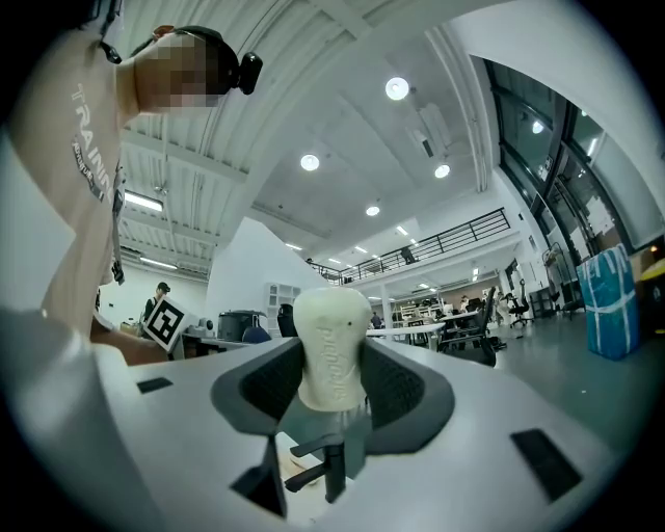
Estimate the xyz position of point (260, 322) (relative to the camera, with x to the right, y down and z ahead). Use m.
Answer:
(-1.175, 0.971, 2.340)

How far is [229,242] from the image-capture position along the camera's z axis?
2.729 m

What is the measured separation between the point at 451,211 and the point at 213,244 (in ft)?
25.287

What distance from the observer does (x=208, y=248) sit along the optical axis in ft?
11.174

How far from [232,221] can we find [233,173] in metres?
0.840

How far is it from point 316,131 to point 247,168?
3.470 metres

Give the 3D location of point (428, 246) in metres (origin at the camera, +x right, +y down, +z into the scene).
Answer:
(3.743, -0.640, 5.524)

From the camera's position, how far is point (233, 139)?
125.8 centimetres

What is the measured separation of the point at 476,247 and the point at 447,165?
109.60 inches

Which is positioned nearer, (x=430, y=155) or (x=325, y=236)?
(x=430, y=155)

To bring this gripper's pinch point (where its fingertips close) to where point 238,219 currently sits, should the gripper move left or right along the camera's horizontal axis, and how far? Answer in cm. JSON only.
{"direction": "left", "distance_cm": 144.1}

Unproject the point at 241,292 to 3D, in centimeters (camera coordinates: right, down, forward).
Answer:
(-185.5, 60.0, 292.2)

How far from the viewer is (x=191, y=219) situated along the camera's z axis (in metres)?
2.310

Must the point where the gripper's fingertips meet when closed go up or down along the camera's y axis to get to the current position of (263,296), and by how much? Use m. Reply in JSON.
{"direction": "down", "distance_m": 0.727}

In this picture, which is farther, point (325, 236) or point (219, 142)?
point (325, 236)

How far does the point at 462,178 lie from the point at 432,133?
2.446m

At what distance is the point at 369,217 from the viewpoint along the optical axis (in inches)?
292.10

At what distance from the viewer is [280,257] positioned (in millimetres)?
4319

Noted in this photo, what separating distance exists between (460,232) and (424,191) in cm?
217.9

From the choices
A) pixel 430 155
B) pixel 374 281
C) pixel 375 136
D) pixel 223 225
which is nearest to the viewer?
pixel 223 225

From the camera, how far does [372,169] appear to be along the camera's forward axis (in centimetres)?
509.5

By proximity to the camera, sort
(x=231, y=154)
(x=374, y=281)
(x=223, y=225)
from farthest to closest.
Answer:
(x=374, y=281), (x=223, y=225), (x=231, y=154)

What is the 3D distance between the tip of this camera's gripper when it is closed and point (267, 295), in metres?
3.848

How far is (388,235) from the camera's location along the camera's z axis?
8.040m

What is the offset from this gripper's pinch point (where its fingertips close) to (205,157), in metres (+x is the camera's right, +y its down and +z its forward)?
(-1.483, -1.296, 1.219)

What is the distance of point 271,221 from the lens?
22.838 ft
